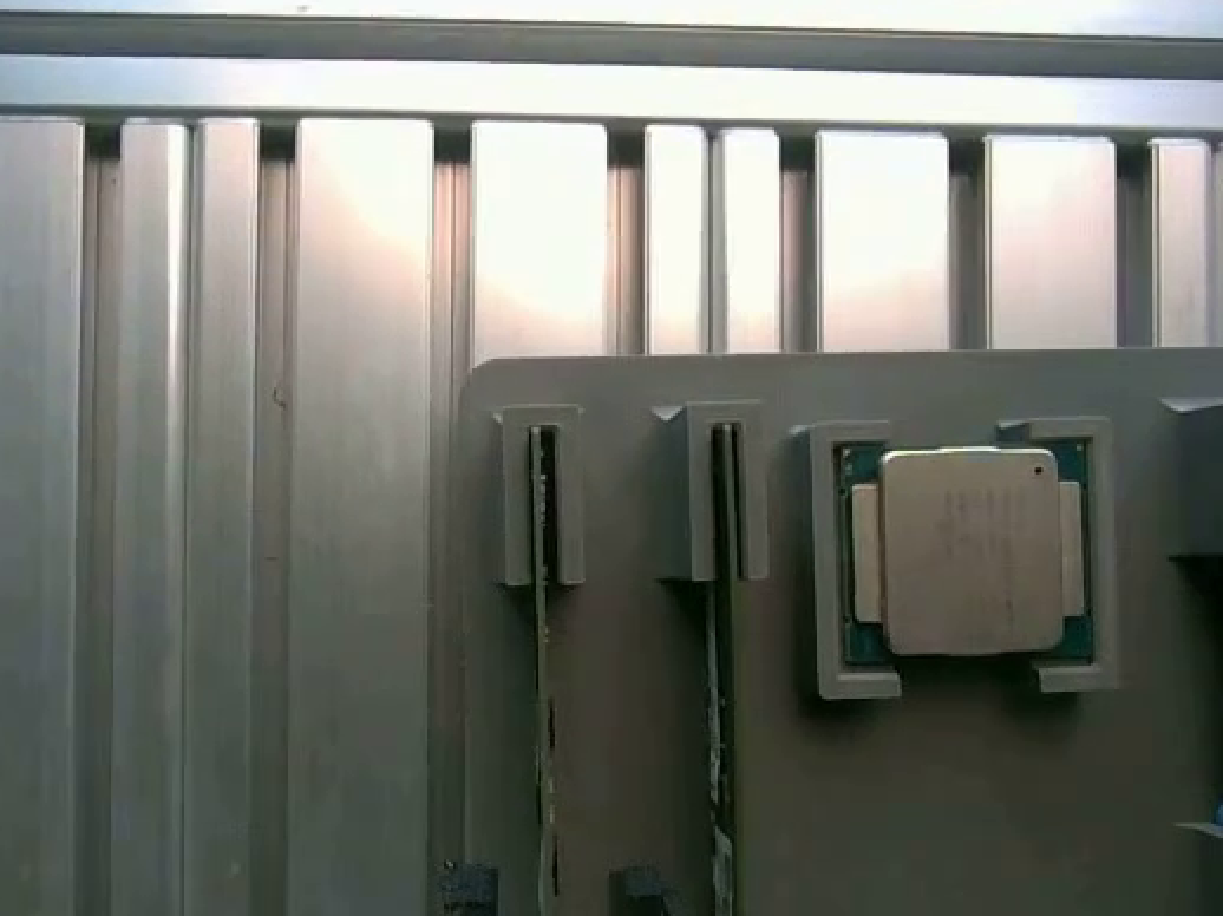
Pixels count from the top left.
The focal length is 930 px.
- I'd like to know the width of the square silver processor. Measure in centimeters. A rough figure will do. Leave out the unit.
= 4
